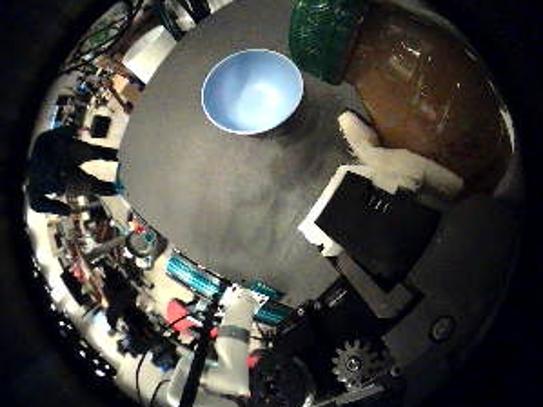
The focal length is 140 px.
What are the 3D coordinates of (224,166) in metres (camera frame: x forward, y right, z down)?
(0.266, -0.095, -0.074)

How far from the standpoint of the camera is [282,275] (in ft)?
0.980

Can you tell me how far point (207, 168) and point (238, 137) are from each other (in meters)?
0.090

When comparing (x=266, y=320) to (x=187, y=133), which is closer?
(x=187, y=133)

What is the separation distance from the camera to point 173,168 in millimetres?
275

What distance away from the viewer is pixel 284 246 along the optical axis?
0.286 metres

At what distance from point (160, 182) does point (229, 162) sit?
0.633 feet

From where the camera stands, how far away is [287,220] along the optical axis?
27.6cm

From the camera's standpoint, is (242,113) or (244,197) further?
(244,197)

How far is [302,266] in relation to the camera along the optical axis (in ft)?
0.955

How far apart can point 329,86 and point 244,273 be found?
1.500 feet

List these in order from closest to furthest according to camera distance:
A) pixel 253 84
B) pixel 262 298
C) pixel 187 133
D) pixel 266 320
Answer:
pixel 253 84 → pixel 187 133 → pixel 262 298 → pixel 266 320

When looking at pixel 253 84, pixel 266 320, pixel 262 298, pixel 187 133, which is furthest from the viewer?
pixel 266 320

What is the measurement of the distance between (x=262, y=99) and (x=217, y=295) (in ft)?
2.286

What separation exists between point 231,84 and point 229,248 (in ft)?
1.092

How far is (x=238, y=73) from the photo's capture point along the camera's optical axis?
187mm

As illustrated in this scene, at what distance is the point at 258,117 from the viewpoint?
21.7 cm

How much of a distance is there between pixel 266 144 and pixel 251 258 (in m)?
0.243

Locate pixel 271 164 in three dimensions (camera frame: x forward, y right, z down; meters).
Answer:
(0.259, 0.000, -0.074)

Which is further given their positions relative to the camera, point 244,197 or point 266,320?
point 266,320

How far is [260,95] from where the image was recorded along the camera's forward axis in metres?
0.220

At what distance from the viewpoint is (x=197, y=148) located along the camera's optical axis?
263 mm

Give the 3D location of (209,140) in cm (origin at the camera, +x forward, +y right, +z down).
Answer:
(25.9, -12.9, -12.9)
